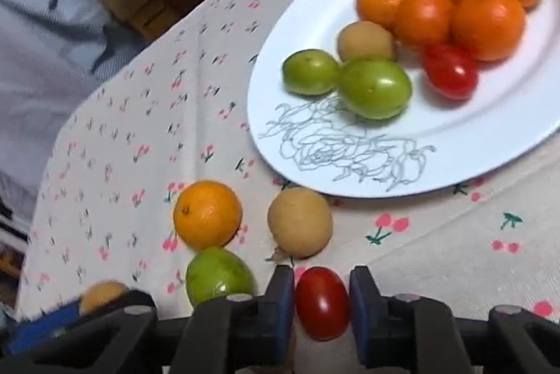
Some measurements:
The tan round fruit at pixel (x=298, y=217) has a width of 2.5 cm.
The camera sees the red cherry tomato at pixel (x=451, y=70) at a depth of 17.8 cm.
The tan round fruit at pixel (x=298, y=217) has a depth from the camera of 18.2 cm.
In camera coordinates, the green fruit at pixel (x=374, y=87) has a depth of 19.1 cm.
